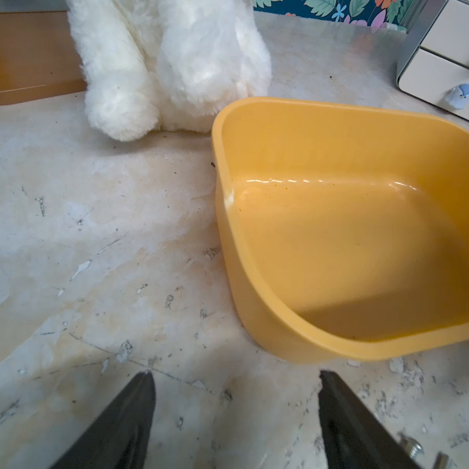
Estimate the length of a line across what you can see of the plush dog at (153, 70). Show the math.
Actual size ≈ 12.7 cm
Edges: (83, 70), (270, 70)
Apparent size = 270 - 83 = 187 px
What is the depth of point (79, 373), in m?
0.130
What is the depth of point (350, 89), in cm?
38.7
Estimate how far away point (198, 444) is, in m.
0.124
